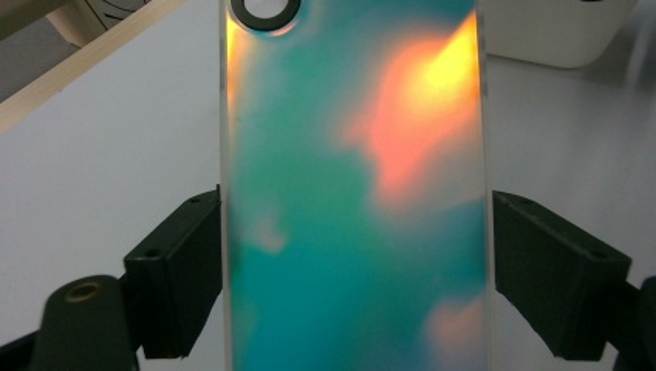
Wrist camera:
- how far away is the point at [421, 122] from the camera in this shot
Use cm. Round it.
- 8 centimetres
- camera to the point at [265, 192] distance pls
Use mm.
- 80 millimetres
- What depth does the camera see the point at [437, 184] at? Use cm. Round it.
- 8 centimetres
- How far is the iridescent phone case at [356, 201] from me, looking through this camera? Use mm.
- 81 millimetres
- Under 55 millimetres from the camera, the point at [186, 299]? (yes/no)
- no
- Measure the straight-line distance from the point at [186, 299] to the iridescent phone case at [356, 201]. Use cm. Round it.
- 4 centimetres
